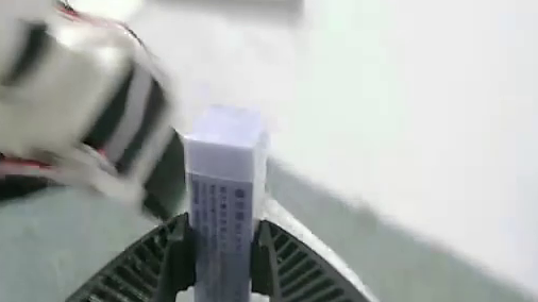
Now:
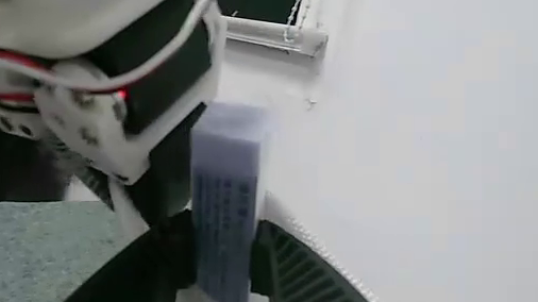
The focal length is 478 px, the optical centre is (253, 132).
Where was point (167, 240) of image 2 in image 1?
on the gripper
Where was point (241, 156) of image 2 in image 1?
moved
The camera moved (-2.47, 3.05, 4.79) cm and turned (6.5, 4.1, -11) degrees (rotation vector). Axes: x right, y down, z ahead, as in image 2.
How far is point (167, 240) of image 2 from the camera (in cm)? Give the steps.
Match in image 1: it moves with the camera, so can't triangulate
Depth by eye ≈ 11.2 cm
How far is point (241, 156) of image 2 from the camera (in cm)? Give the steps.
Match in image 1: it moved, so can't triangulate
Depth by eye ≈ 11.3 cm
